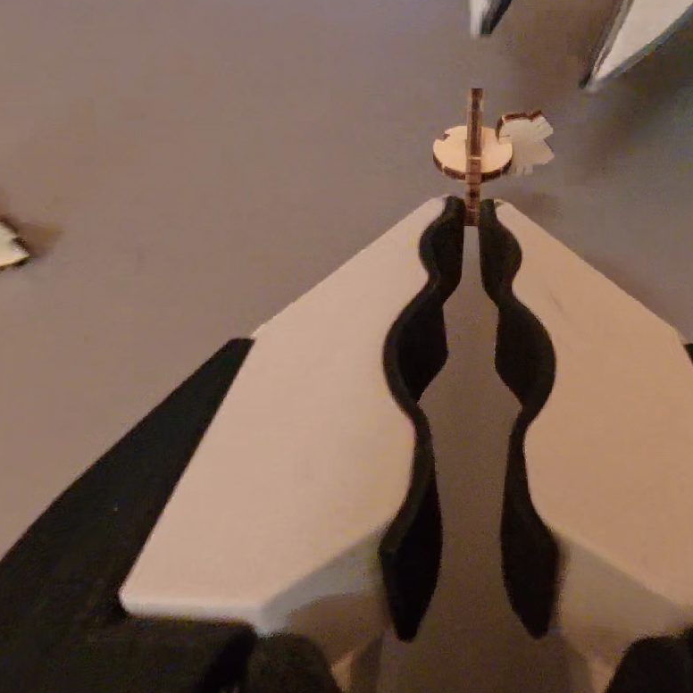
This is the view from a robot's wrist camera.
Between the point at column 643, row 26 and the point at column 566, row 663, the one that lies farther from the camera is the point at column 566, row 663.
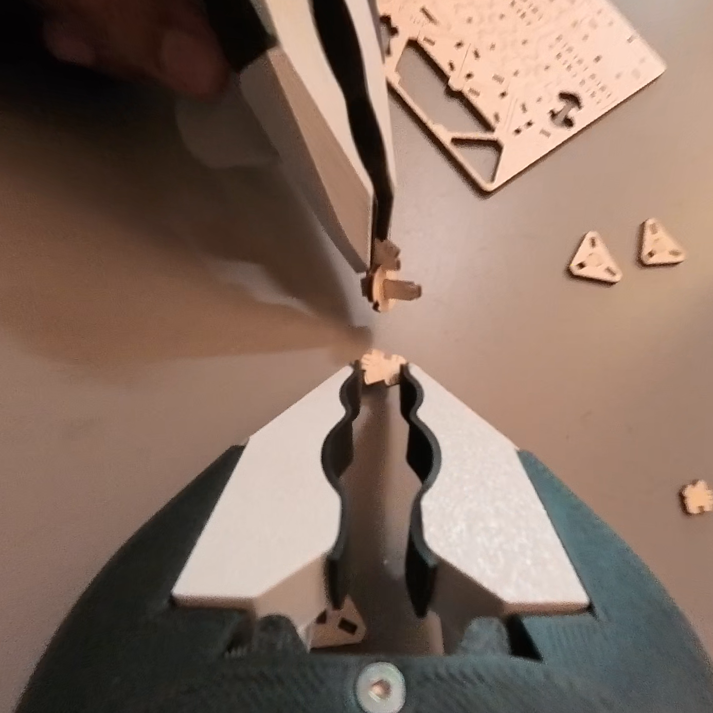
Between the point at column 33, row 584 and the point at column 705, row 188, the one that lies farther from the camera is the point at column 705, row 188.
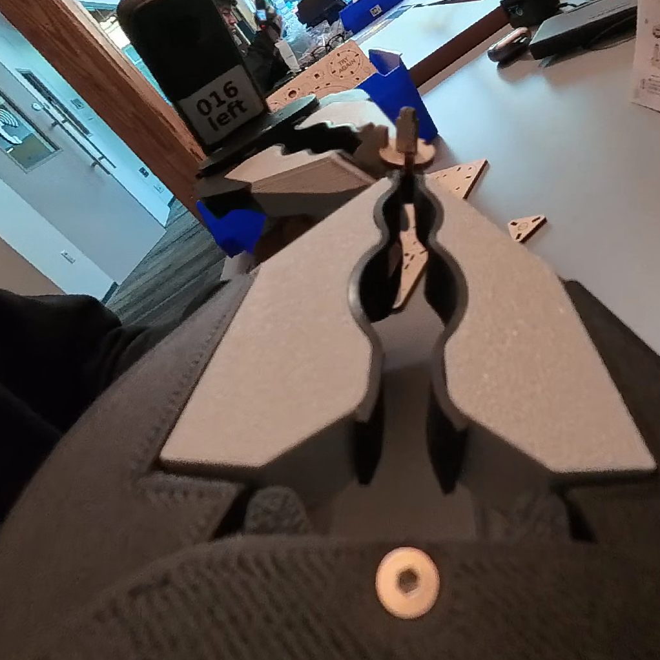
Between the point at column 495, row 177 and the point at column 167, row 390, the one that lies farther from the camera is the point at column 495, row 177.
